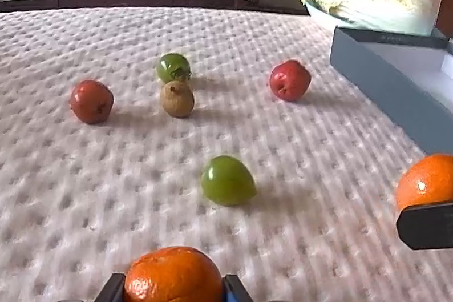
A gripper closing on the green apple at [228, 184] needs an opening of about 28 mm.
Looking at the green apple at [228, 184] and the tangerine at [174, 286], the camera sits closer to the tangerine.
